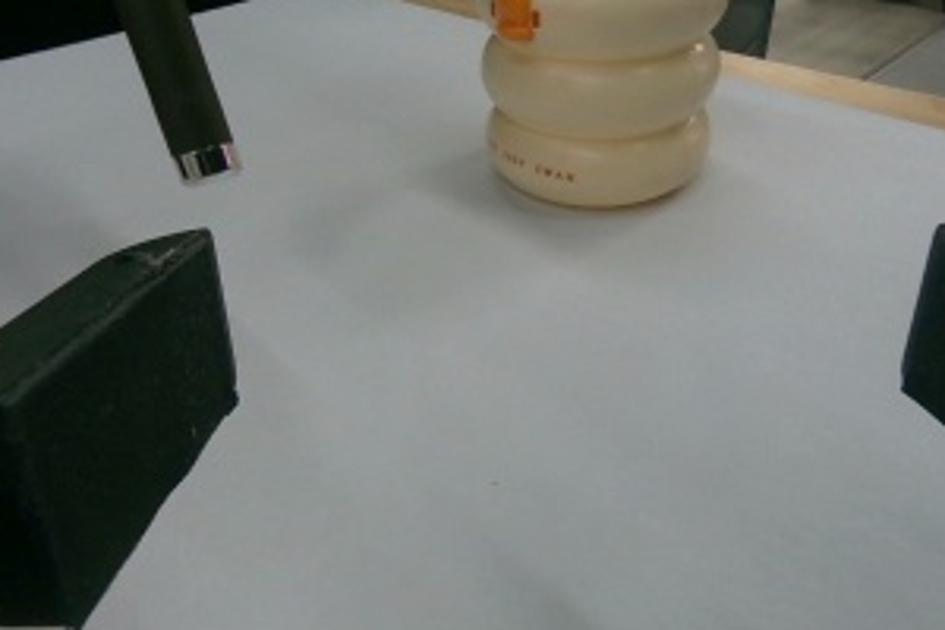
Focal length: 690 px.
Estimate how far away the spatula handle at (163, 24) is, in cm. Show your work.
Physical size ≈ 1.7 cm
Opposite edges: (129, 37), (188, 15)
Size in pixels = sqrt((188 - 129)^2 + (37 - 15)^2) = 63 px
Depth = focal length * physical size / size in pixels = 690 * 1.7 / 63 = 18.6 cm
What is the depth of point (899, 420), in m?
0.197
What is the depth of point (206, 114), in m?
0.197
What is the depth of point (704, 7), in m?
0.257
